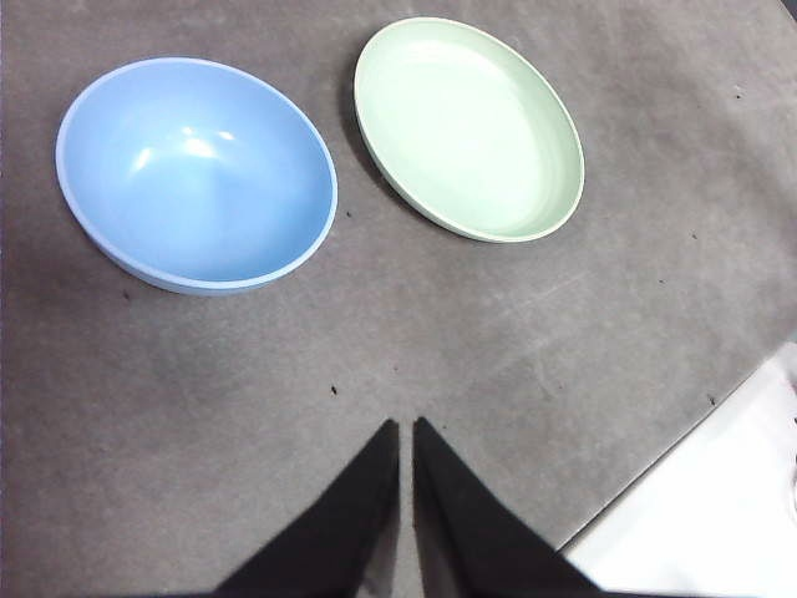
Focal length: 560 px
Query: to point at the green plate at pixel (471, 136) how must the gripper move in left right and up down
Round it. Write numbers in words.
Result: right by two inches, then up by one inch
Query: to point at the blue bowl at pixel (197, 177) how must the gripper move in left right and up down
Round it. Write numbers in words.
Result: left by five inches, then up by one inch
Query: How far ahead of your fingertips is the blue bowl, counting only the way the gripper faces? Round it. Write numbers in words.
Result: nine inches
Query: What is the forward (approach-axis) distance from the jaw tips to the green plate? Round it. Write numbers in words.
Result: fourteen inches
